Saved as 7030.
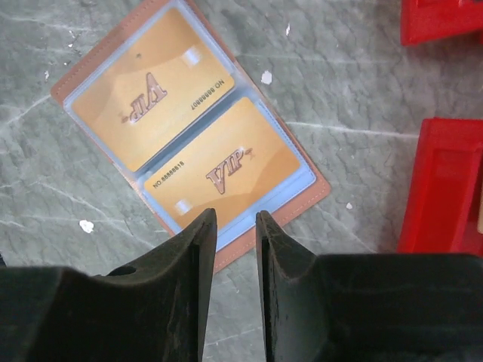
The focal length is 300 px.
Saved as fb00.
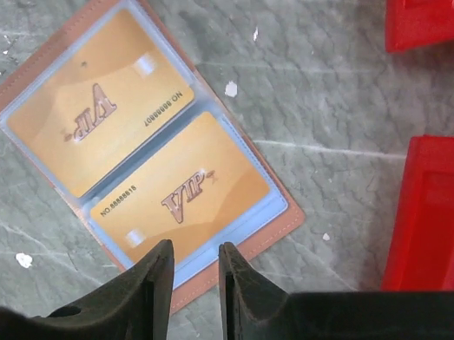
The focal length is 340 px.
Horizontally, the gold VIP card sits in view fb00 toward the left.
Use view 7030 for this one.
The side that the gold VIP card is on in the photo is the left.
